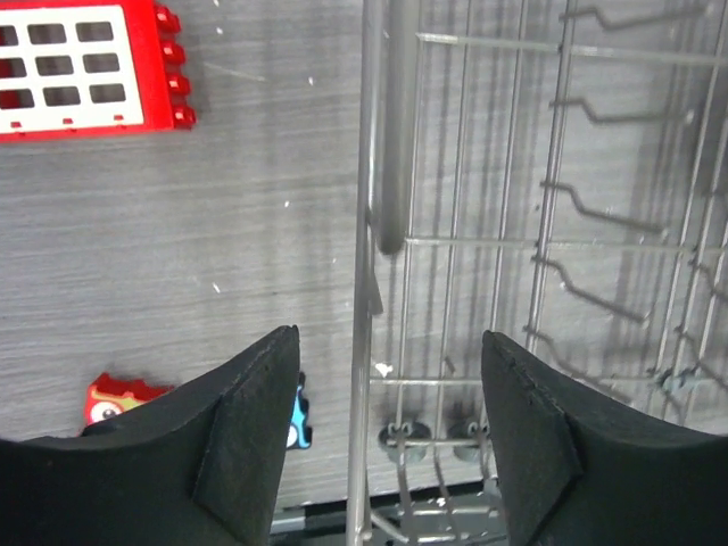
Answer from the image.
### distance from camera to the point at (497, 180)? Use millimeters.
308 mm

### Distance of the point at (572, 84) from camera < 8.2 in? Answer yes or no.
No

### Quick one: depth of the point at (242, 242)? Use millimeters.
308 mm

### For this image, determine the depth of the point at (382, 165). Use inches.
11.9 in

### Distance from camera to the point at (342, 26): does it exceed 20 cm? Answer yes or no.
Yes

